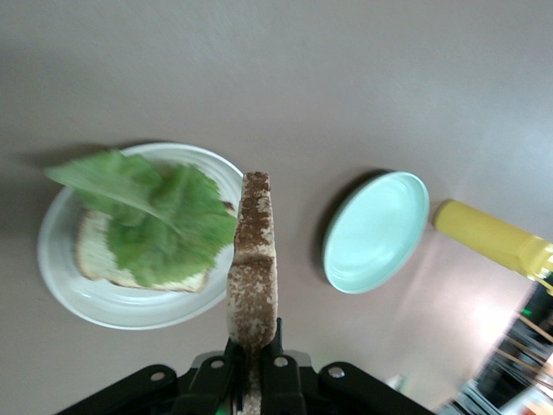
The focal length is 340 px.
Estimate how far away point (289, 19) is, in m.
0.310
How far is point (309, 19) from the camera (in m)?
0.321
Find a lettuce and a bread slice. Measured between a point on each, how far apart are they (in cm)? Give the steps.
Lettuce: at (171, 224), depth ~ 30.8 cm
Bread slice: at (95, 259), depth ~ 29.7 cm
Offset across the image ~ 7.2 cm
Depth offset = 30.8 - 29.7 = 1.1 cm
Total distance = sqrt(offset across the image**2 + depth offset**2) = sqrt(7.2**2 + 1.1**2) = 7.3 cm
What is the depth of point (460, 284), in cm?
80.1
